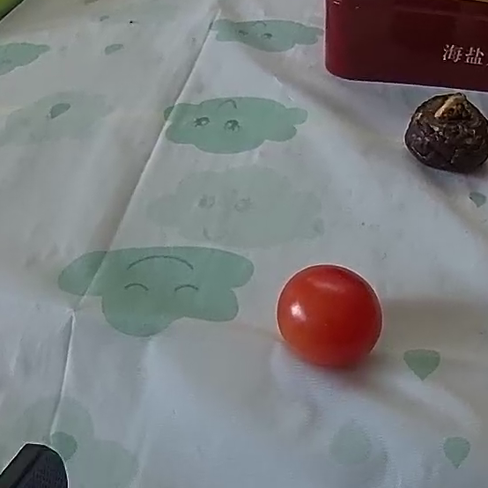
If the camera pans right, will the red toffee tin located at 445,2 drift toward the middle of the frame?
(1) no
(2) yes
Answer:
2
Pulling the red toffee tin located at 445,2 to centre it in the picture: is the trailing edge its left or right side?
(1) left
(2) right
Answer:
2
